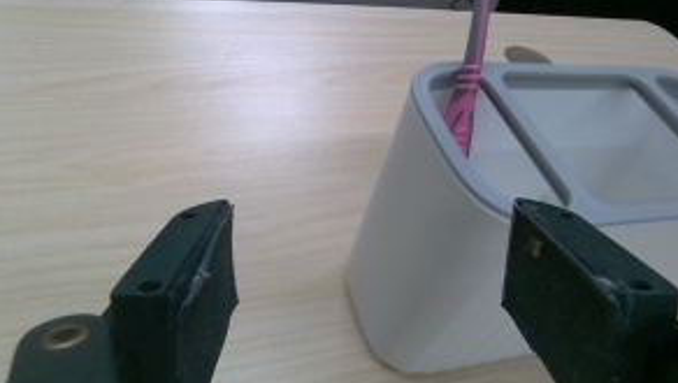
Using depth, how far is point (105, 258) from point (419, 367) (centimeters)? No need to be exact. ~15 cm
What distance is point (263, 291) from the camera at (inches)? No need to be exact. ~9 in
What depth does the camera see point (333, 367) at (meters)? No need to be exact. ~0.22 m
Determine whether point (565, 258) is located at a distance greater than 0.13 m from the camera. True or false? false
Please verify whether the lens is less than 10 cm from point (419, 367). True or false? false
